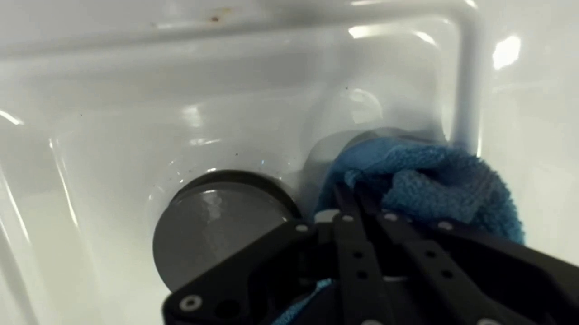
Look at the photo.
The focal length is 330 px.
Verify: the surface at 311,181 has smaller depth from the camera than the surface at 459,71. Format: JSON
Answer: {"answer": false}
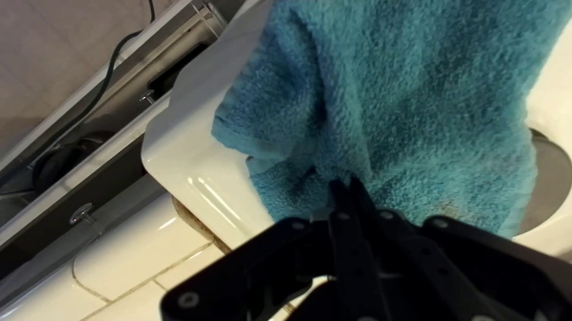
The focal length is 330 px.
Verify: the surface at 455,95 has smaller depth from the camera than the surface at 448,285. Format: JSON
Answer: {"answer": false}
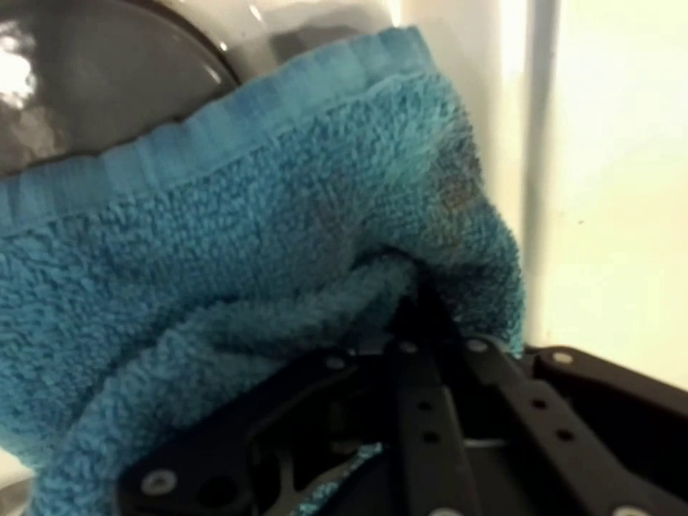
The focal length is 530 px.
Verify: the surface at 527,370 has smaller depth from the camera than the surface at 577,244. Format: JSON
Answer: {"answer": true}
